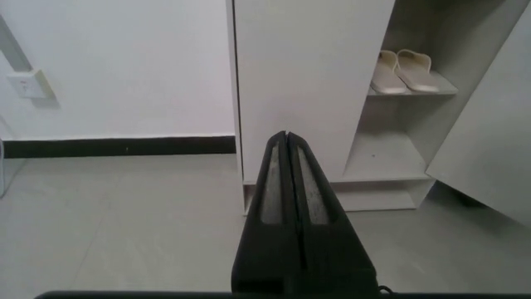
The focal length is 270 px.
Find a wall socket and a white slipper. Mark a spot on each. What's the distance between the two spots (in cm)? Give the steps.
Wall socket: pixel (30, 84), depth ≈ 80.7 cm
White slipper: pixel (413, 67), depth ≈ 72.4 cm
Offset in the image plane ≈ 109.8 cm
Depth offset = 80.7 - 72.4 = 8.3 cm
Straight-line distance = √(offset in the image plane² + depth offset²) = √(109.8² + 8.3²) = 110.1 cm
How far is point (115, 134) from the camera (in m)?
0.968
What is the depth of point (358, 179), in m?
0.778
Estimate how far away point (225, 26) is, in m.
0.760
